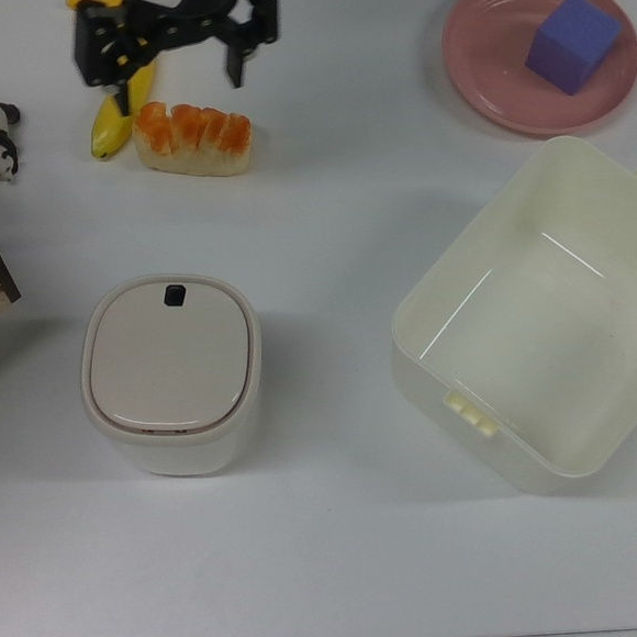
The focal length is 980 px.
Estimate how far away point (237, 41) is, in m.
0.724
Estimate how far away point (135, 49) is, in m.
0.692
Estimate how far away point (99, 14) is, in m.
0.653
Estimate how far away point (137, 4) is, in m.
0.652
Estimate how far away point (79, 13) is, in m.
0.659
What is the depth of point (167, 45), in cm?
69.6
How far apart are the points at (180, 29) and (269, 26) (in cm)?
7.3
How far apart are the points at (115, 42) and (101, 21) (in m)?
0.045
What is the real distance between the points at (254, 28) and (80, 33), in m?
0.133
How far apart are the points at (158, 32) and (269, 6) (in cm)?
8.7
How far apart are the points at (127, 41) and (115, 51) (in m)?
0.016
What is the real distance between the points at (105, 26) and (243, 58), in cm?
13.1
